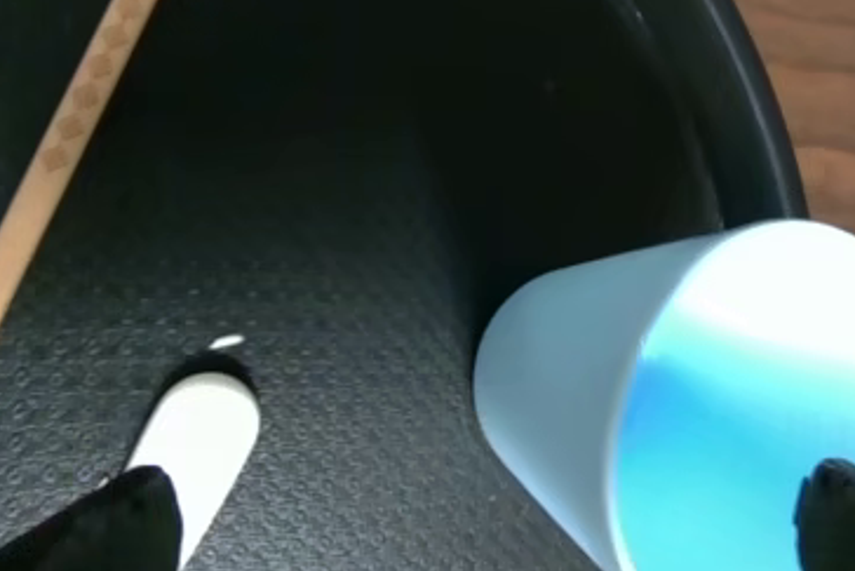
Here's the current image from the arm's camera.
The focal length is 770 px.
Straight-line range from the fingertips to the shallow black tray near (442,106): 12.1 cm.
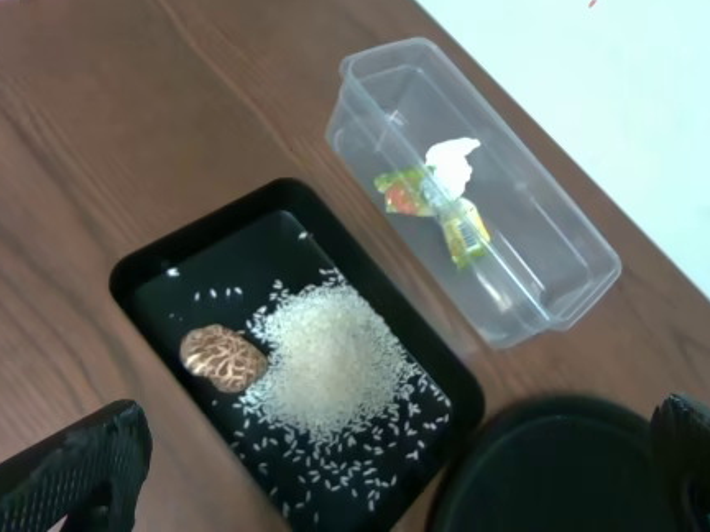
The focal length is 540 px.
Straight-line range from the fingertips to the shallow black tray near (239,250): 39.6 cm.
